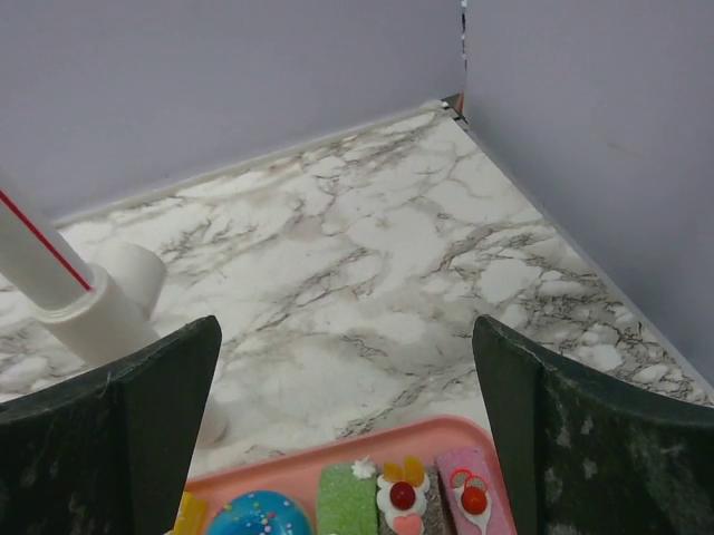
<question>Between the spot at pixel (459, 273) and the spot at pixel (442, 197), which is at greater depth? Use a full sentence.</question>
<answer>Comparing the spot at pixel (442, 197) and the spot at pixel (459, 273), the more distant object is the spot at pixel (442, 197).</answer>
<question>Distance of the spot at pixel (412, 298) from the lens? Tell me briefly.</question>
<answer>The depth of the spot at pixel (412, 298) is 37.9cm.</answer>
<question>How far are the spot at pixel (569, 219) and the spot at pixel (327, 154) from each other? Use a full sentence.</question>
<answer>Measured in 3D, the distance from the spot at pixel (569, 219) to the spot at pixel (327, 154) is 28.1cm.</answer>
